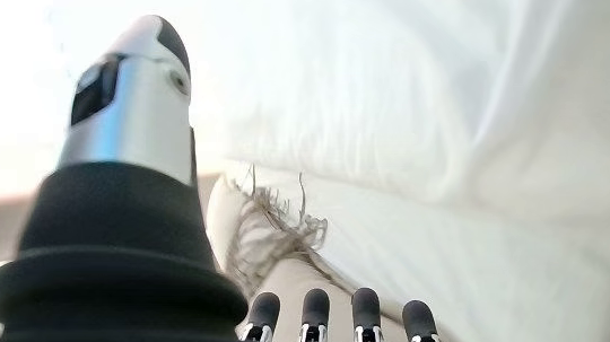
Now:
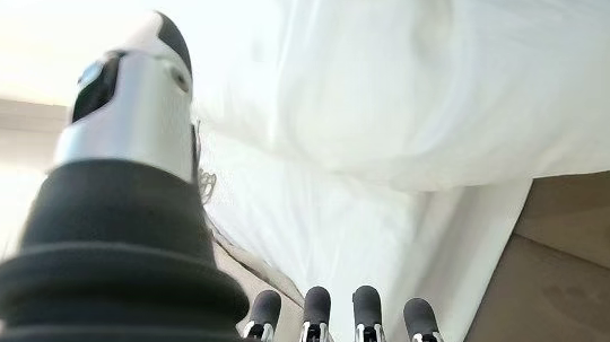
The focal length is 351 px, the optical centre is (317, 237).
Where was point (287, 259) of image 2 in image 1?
[437, 307]
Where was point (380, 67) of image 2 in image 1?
out of view
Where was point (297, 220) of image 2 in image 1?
[443, 264]
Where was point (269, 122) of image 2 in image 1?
[422, 179]
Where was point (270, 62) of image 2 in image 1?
[423, 118]
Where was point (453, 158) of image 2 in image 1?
out of view
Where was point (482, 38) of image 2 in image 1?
out of view
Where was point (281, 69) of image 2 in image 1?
[445, 125]
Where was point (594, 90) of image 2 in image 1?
out of view
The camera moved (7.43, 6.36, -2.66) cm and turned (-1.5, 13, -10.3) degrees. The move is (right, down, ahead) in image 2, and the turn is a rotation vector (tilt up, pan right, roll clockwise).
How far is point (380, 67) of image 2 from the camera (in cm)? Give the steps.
In image 1: out of view, so can't triangulate
Estimated depth ≈ 24.1 cm
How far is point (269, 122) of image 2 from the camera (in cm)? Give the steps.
In image 1: (422, 179)
Lens distortion: small
With the camera's turn undone = (422, 179) rotated by (1.5, -13, 10.3) degrees = (349, 184)
Disparity in x = 349 - 269 = 80 px
Pixels from centre = 349 - 317 = 32 px
Depth = (focal length · move right - pixels from centre · move ahead) / disparity = (351 · 7.43 - 32 · (-2.66)) / 80 = (2607.93 - (-85.12)) / 80 = 2693.05 / 80 = 33.7 cm
